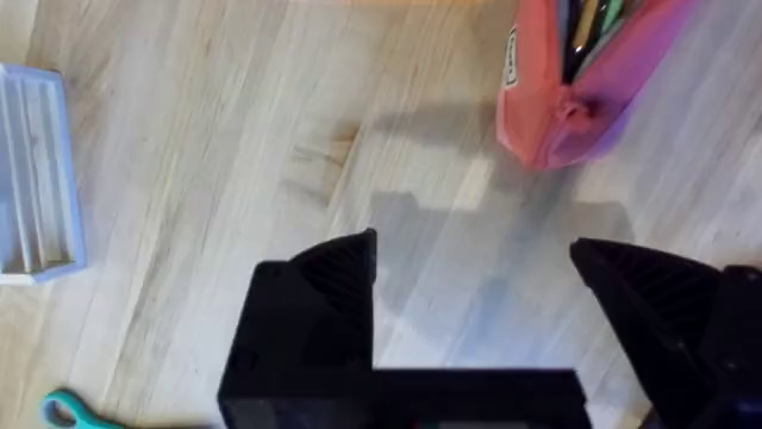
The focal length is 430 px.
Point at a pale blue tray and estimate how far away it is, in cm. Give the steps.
Location: (35, 173)
Edges: (42, 69), (42, 280)
Size in pixels = 280 − 69 = 211 px
Actual size ≈ 18.4 cm
Depth = focal length × actual size / size in pixels = 430 × 18.4 / 211 = 37.5 cm
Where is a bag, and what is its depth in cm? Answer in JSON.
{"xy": [585, 101], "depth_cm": 22.8}
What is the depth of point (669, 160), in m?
0.30
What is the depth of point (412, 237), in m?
0.34
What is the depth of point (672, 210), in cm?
30.3
